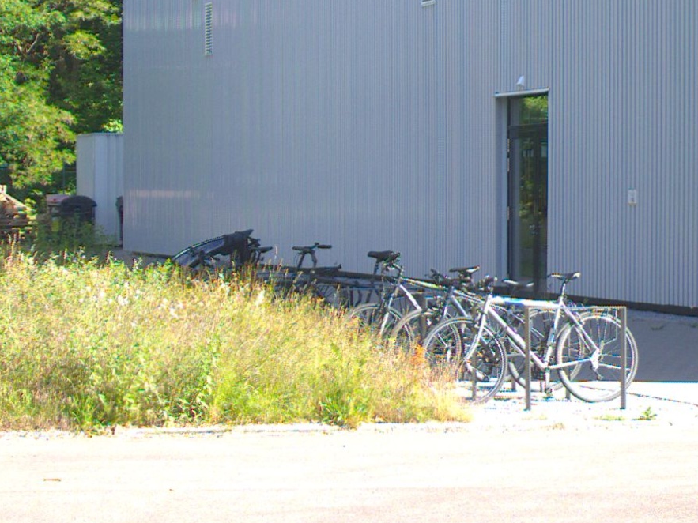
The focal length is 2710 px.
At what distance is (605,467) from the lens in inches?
580

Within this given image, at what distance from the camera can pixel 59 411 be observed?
17592mm

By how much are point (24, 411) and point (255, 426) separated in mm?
1504

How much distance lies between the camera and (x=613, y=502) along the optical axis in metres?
12.9

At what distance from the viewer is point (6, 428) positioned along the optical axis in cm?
1723

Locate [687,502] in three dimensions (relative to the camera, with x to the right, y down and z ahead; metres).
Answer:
(1.61, 1.14, 12.84)

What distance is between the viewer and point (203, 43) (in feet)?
204

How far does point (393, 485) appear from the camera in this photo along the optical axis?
13.5 metres

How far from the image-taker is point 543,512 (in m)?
12.4

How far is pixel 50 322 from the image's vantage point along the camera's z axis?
1871 centimetres

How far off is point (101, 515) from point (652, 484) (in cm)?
301

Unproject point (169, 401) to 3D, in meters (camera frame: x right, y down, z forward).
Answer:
(-1.19, 0.92, 17.96)

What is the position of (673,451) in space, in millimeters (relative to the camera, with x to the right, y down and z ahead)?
(1931, 1124, 16110)

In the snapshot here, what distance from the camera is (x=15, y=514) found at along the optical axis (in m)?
12.3
